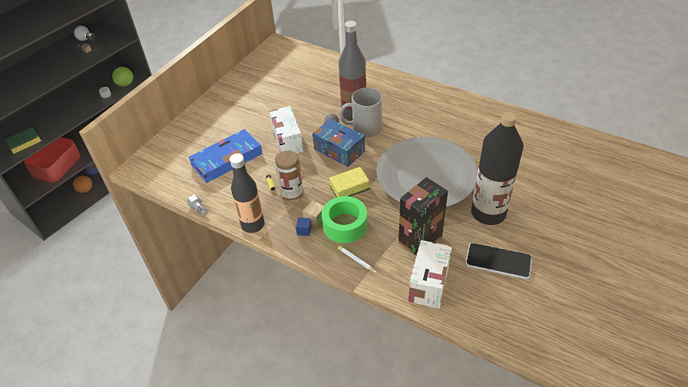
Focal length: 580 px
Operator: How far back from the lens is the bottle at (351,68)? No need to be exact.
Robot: 1.6 m
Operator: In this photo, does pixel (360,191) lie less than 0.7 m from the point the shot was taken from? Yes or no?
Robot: no
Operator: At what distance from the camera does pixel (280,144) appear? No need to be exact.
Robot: 1.6 m
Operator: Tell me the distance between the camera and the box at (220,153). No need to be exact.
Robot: 1.6 m
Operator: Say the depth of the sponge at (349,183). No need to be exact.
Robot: 1.5 m
